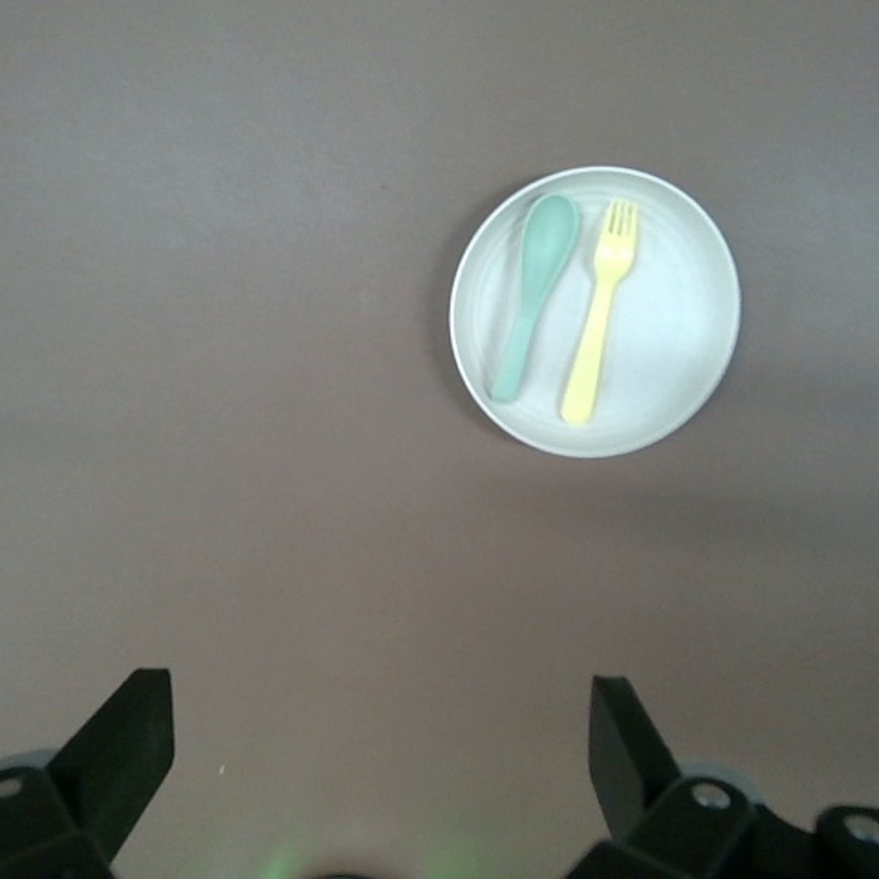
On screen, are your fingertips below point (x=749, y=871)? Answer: no
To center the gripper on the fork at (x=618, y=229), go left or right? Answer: right
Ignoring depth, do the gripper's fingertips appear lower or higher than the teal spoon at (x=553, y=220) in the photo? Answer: lower
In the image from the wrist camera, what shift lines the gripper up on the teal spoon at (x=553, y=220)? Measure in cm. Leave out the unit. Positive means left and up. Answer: [-9.6, +18.8]
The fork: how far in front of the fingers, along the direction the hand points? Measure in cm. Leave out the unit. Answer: 34.1
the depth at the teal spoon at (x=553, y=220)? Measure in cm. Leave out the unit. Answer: 48.3
